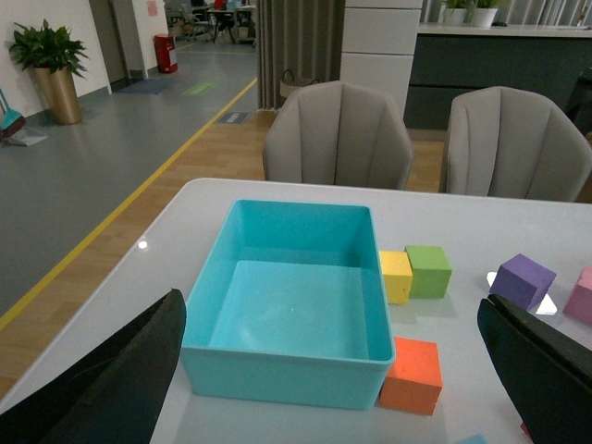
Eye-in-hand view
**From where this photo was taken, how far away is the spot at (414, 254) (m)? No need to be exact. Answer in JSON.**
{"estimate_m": 0.59}

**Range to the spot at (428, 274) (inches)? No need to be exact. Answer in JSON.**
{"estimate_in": 22}

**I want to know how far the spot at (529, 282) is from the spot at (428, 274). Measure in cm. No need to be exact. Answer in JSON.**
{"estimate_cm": 14}

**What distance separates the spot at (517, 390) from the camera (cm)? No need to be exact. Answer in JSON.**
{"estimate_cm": 9}

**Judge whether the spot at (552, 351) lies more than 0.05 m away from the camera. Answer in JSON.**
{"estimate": true}

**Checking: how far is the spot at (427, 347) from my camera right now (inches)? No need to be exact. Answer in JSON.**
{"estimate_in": 17}

